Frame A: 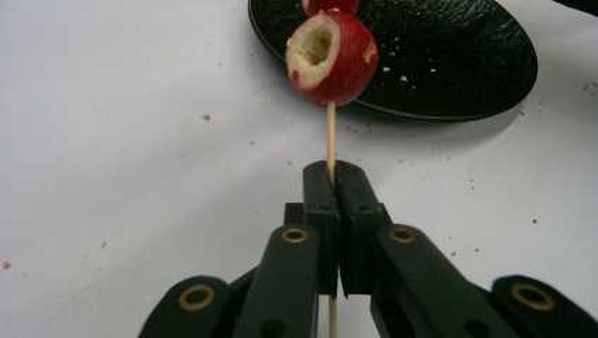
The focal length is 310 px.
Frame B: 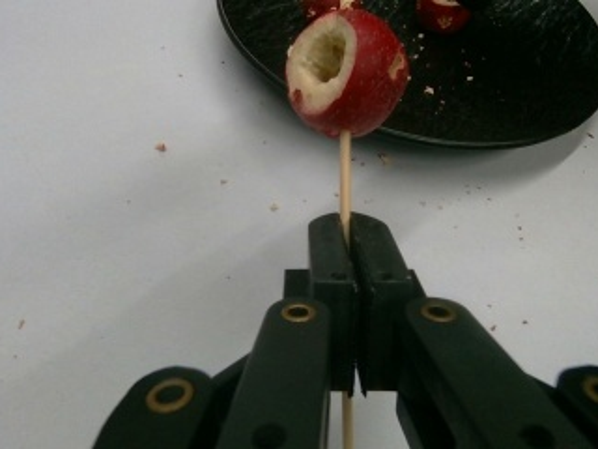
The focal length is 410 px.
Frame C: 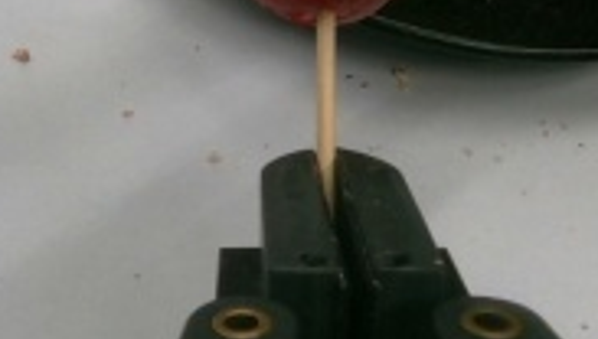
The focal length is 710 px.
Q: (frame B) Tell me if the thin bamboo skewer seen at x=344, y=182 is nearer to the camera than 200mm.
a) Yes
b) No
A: a
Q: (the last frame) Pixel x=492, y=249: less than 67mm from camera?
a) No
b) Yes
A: a
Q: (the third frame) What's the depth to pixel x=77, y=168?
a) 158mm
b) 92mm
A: a
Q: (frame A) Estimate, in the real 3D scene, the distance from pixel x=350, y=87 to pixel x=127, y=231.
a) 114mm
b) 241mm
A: a
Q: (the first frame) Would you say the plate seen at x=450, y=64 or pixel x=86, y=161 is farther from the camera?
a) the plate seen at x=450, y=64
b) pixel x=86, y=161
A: a
